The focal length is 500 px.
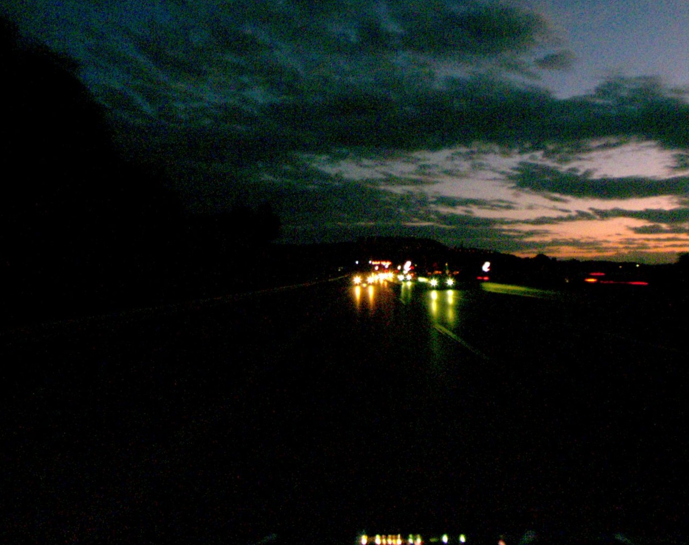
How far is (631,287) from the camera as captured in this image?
2108 cm

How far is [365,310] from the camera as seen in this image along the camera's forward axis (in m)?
22.1

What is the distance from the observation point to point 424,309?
21.9 m

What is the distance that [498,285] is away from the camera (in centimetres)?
3762
